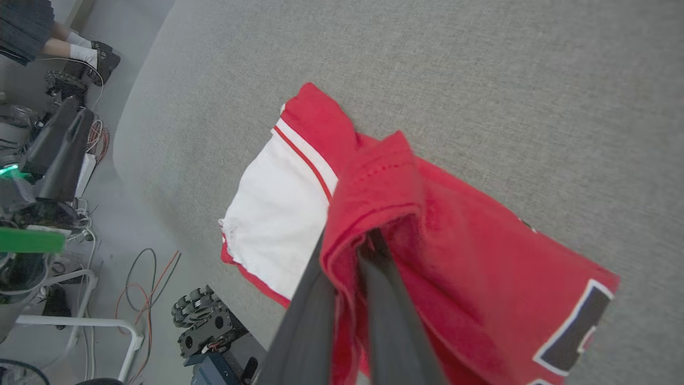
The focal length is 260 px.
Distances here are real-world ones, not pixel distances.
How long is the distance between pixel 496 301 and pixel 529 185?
0.234ft

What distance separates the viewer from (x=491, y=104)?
0.571 feet

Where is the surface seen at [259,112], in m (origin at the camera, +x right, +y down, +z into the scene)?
(-0.085, -0.082, 0.276)

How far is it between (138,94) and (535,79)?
0.55m

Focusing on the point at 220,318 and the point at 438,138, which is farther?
the point at 220,318

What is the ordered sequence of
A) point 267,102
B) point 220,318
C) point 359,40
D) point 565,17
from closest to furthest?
point 565,17 → point 359,40 → point 267,102 → point 220,318

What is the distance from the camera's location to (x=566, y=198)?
147 millimetres

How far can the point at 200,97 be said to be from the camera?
0.34 m

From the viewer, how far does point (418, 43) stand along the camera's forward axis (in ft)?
0.68

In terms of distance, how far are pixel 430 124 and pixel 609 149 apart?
102 millimetres

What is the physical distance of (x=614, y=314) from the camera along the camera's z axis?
0.13 meters

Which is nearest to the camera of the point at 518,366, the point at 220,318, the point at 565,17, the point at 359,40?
the point at 518,366

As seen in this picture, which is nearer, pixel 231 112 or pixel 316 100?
pixel 316 100

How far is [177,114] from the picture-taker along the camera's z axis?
0.36 m

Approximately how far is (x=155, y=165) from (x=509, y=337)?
1.471 ft

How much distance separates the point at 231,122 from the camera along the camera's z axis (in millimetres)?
297

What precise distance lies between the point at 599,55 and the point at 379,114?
0.465ft

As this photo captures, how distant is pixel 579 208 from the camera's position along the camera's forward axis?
0.471 ft

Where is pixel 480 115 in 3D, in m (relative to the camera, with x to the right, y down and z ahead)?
(0.094, -0.050, 0.176)

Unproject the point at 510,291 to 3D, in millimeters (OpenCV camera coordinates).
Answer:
(96, 57, 146)

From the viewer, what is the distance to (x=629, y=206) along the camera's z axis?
0.13 metres

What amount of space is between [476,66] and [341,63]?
0.11m

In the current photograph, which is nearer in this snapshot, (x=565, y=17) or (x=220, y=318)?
(x=565, y=17)
